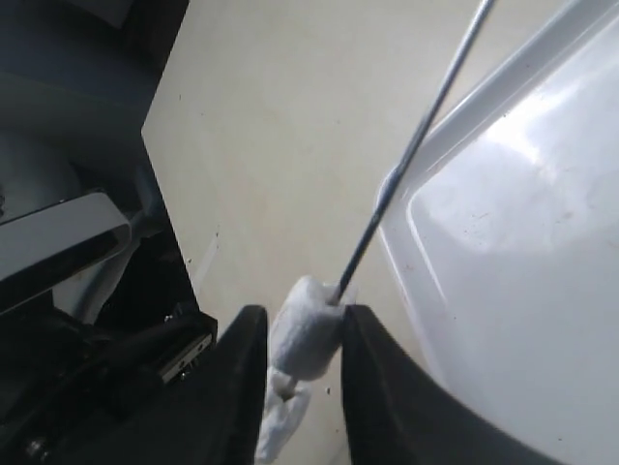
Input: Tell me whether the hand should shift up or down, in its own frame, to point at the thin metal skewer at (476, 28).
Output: Move up.
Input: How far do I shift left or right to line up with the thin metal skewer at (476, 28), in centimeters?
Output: Estimate: 9.4 centimeters to the right.
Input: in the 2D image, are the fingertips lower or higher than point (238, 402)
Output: The fingertips are higher in the 2D image.
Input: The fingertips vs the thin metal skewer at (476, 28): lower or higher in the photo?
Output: The fingertips are lower in the photo.
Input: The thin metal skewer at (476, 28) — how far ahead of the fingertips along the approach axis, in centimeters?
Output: 17.8 centimeters along the approach axis.
